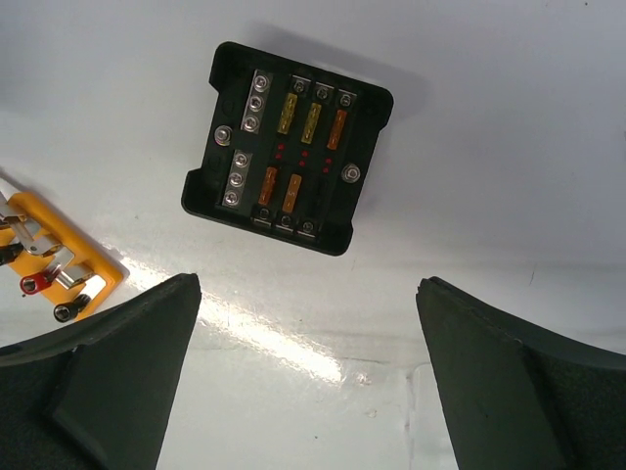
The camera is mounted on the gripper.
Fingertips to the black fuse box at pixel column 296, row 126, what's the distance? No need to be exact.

From the end effector fingertips to the black fuse box it is 8 centimeters.

